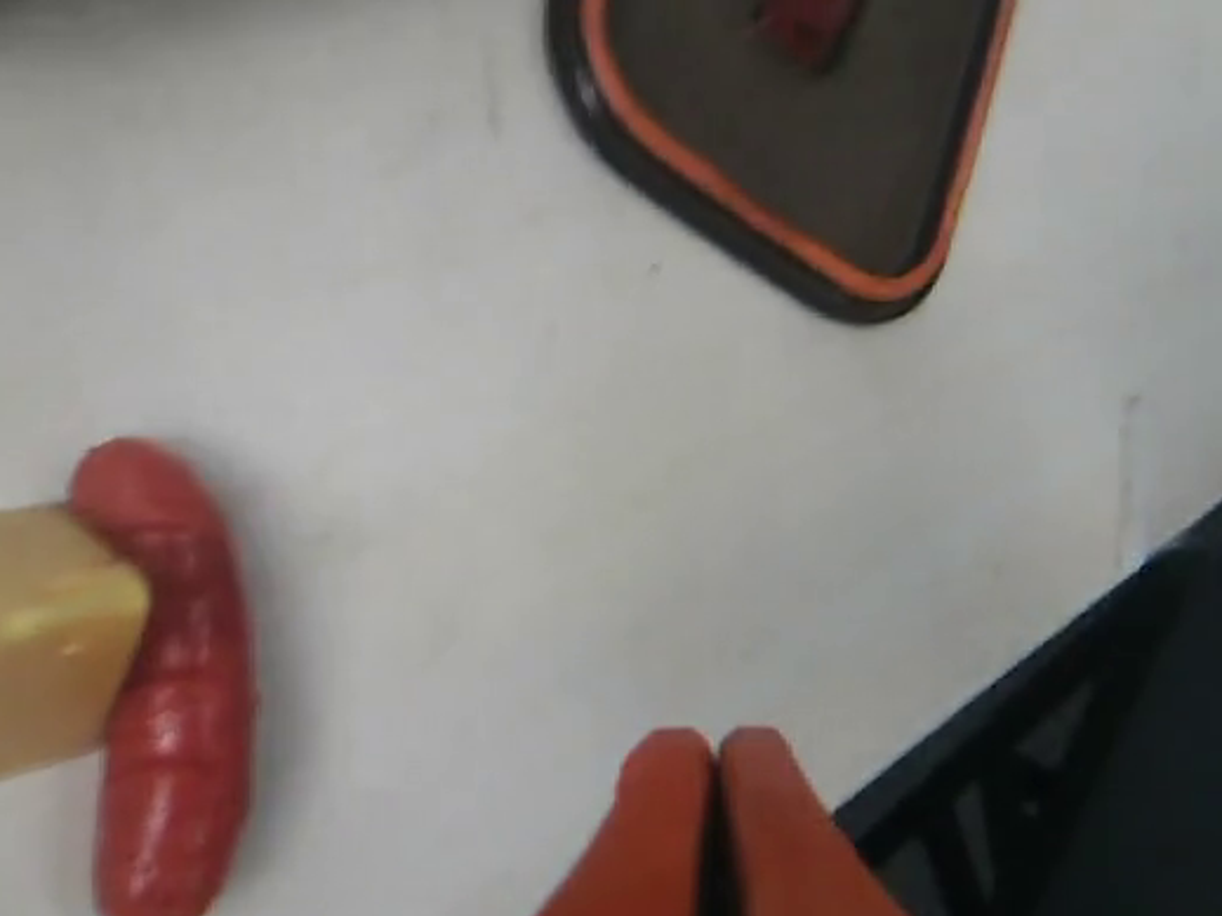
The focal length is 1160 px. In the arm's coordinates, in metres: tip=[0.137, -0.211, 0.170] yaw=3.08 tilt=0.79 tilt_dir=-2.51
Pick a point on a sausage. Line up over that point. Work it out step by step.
Sausage: pixel (177, 771)
Going straight down, the gripper lands at: (264, 734)
Gap right in the picture ≈ -0.017 m
Gap up in the picture ≈ -0.006 m
Picture right, in the arm's axes = (cos(yaw), sin(yaw)) = (cos(3.08), sin(3.08)) = (-0.998, 0.062)
Picture up, in the arm's axes = (-sin(yaw), cos(yaw)) = (-0.062, -0.998)
Move = gap right * picture right + gap up * picture up = -0.017 * (-0.998, 0.062) + (-0.006) * (-0.062, -0.998) = (0.017, 0.005) m
Goal = tip + move = (0.137, -0.211) + (0.017, 0.005) = (0.154, -0.206) m
Distance to move = sqrt(0.017^2 + 0.005^2) = 0.018 m
Lined up already (within 0.02 m)? 0.018 < 0.02, so yes
